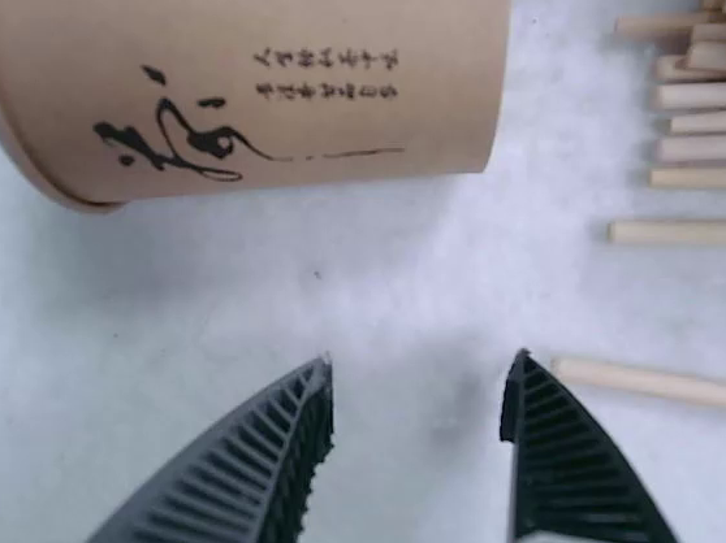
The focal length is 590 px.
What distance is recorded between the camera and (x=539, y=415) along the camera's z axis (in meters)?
0.104

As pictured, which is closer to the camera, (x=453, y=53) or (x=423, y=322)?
(x=453, y=53)

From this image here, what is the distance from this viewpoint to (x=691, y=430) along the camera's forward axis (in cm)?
14.1

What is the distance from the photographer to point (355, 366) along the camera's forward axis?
15.9cm

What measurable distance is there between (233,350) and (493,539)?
3.31 inches

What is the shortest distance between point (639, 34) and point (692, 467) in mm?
108

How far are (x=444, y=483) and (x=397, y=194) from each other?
77 mm

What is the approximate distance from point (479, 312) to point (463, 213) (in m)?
0.027

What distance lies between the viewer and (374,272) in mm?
161

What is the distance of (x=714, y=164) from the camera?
146 millimetres

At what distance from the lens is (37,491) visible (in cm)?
17.4

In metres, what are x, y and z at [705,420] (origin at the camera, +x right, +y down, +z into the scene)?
(0.082, 0.036, 0.141)

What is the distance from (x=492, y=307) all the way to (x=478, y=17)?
3.12 inches

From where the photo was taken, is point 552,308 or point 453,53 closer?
point 453,53

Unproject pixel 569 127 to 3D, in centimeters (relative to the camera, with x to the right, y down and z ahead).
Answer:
(5.4, -3.8, 15.4)

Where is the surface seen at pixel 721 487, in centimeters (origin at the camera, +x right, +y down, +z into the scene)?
(8.4, 5.1, 13.9)

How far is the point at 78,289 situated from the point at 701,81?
179 millimetres

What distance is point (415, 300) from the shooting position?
0.158m

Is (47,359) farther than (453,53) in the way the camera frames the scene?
Yes

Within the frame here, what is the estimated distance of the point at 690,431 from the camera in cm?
14.1

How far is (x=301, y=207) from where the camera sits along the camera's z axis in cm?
16.5
